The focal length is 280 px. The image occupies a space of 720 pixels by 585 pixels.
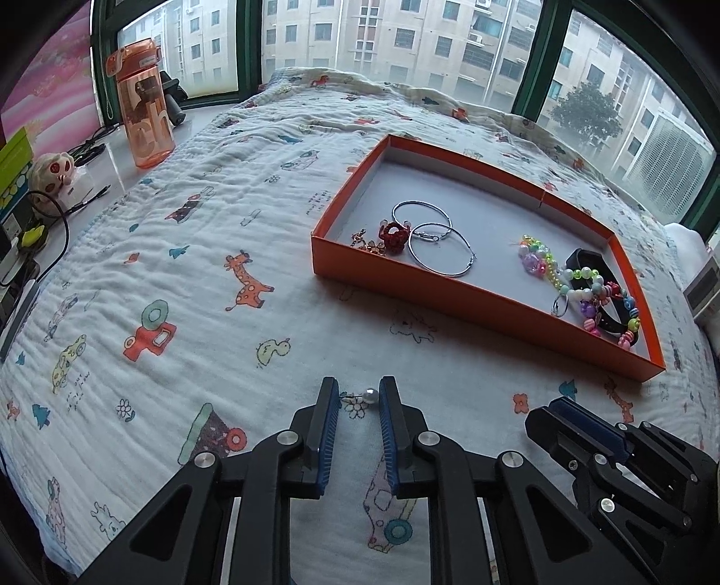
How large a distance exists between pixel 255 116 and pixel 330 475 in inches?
18.43

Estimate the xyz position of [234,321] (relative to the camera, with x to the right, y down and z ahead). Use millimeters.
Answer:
(-71, 5, 144)

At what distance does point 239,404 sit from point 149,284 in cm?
11.5

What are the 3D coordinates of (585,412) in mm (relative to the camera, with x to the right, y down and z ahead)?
(119, 53, 103)

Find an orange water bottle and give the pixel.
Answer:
[144,117]

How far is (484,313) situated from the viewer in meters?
0.147

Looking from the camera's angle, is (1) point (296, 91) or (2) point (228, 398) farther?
(1) point (296, 91)

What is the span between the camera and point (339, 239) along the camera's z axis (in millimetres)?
186

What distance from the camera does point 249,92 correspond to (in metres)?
0.447

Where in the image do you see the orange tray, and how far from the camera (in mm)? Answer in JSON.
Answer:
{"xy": [450, 293], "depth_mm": 143}

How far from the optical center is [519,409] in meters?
0.130

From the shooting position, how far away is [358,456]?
0.112m

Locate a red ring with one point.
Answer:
(395,234)

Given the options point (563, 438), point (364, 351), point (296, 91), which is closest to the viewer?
point (563, 438)

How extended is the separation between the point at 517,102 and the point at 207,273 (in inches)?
23.68

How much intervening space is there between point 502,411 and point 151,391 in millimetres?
191

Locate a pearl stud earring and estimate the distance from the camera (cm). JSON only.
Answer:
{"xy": [370, 396], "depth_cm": 12.7}

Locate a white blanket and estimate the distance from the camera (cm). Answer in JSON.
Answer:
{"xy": [180, 270], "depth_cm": 16.0}

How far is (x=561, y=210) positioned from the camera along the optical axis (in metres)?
0.237

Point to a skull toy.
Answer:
(52,173)

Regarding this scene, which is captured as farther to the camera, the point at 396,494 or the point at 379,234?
the point at 379,234

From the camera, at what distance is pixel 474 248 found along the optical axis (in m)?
0.198

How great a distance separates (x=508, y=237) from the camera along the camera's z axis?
214 mm
